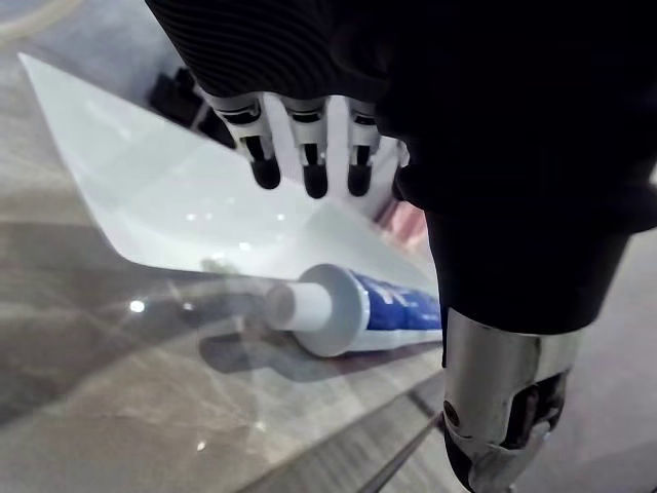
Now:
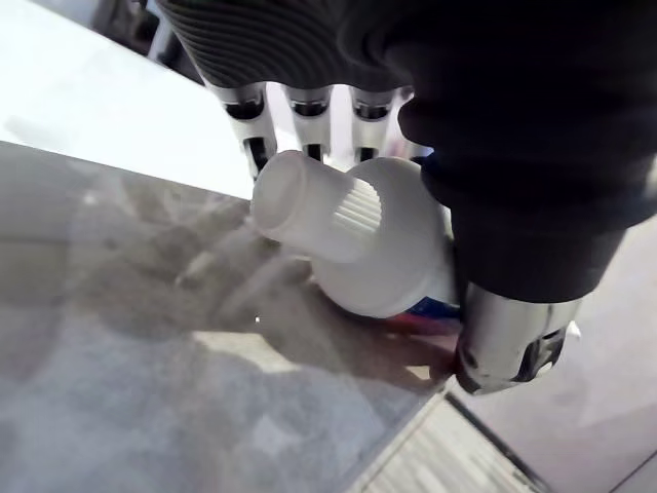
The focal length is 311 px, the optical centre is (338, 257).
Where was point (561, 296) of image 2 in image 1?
on the gripper
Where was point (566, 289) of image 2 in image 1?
on the gripper
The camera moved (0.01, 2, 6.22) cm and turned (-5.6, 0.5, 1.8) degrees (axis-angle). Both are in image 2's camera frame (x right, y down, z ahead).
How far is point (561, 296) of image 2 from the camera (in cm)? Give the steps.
Same point in image 1: it moves with the camera, so can't triangulate
Depth by eye ~ 6.2 cm
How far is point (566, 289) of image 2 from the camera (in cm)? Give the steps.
Same point in image 1: it moves with the camera, so can't triangulate
Depth by eye ~ 6.1 cm
